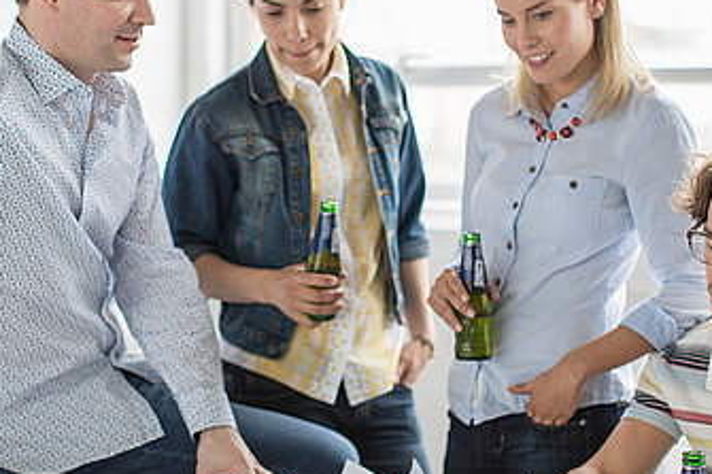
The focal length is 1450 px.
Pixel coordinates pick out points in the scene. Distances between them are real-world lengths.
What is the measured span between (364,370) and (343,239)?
0.74 feet

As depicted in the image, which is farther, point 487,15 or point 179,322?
point 487,15

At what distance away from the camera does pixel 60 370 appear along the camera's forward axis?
1990mm

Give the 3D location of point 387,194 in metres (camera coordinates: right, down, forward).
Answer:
(0.05, -0.07, 2.49)

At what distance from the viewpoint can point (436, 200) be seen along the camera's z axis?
3.63 metres

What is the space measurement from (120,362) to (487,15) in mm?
1810

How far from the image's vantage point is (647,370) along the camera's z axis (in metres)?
1.91

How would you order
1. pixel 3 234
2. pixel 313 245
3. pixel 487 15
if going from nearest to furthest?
pixel 3 234
pixel 313 245
pixel 487 15

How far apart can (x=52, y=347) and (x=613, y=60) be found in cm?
92

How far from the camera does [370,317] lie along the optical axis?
2510mm

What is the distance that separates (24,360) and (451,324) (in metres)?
0.64

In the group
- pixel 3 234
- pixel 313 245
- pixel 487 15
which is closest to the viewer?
pixel 3 234

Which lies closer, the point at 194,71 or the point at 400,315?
the point at 400,315

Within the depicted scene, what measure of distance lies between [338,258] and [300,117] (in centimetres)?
27

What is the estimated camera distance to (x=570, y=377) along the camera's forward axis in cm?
209

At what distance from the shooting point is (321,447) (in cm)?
211

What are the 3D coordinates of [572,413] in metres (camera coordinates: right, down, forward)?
(0.32, 0.26, 2.12)

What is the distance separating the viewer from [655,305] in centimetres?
210

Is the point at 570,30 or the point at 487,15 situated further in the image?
the point at 487,15

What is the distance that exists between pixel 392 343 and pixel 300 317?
29 centimetres

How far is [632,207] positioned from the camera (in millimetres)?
2134

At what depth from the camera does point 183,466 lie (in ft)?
6.63

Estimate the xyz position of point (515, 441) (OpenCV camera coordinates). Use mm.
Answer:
(240, 308, 2199)
